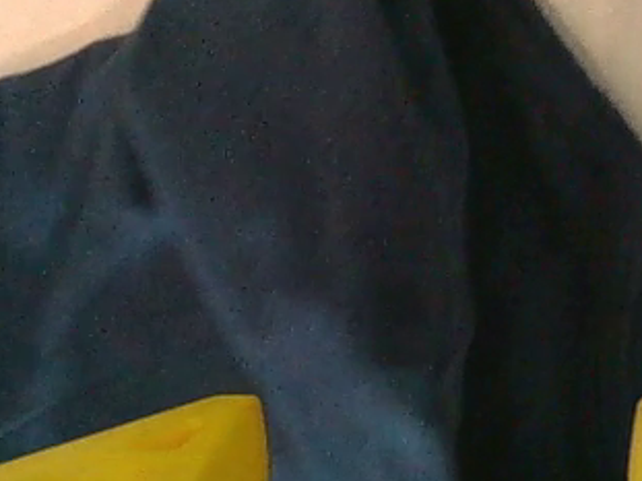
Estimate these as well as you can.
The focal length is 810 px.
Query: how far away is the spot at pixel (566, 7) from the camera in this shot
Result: approximately 13.7 centimeters
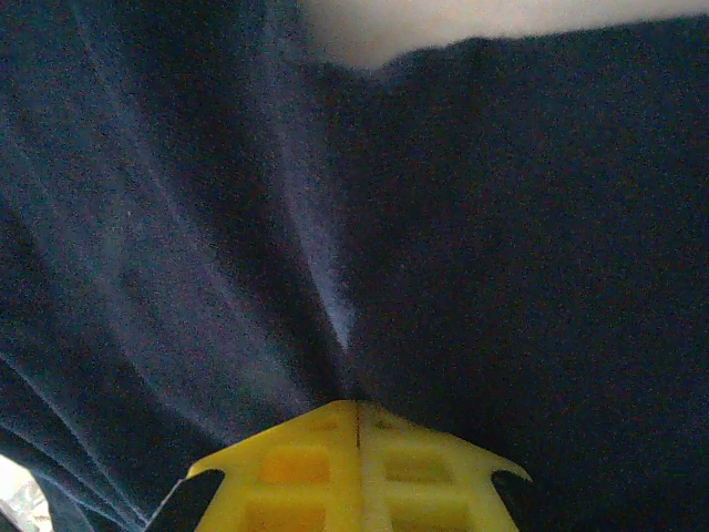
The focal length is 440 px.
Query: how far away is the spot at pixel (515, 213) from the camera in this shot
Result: approximately 6.8 centimeters
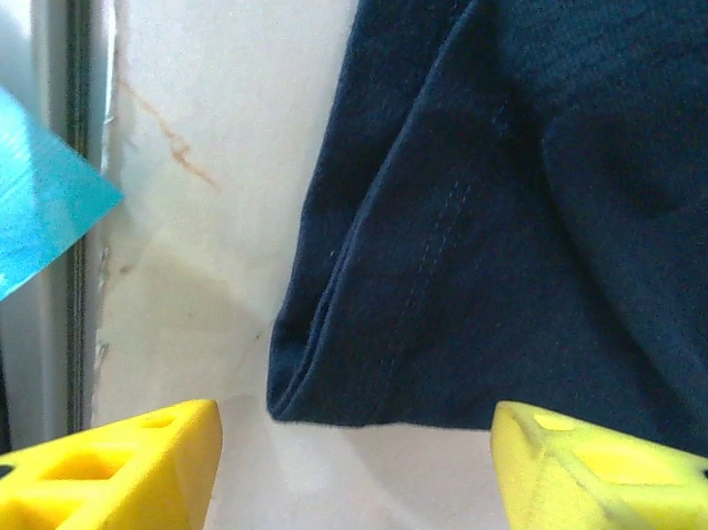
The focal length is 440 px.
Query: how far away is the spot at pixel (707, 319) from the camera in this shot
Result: approximately 11.2 centimeters
